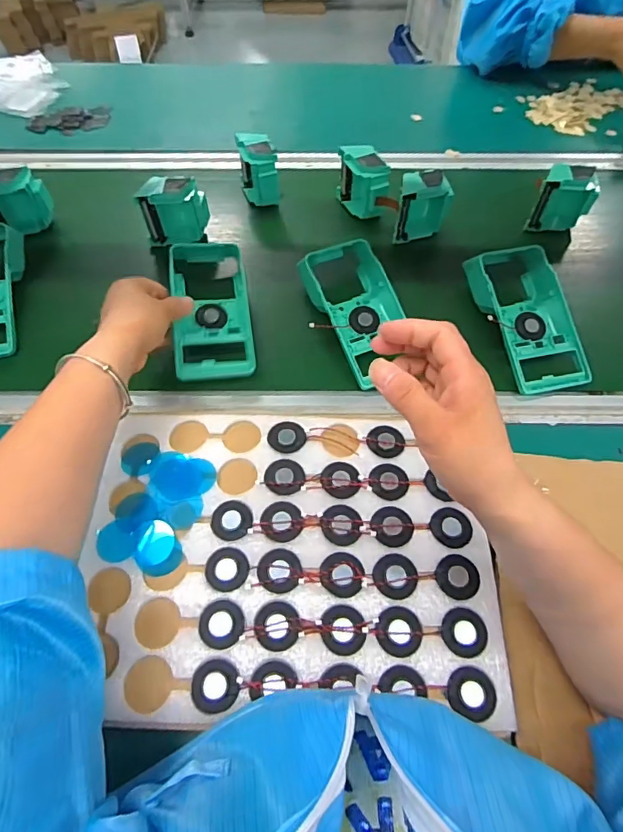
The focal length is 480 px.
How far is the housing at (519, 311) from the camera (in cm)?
54.0
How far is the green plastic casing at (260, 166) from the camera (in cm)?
65.3
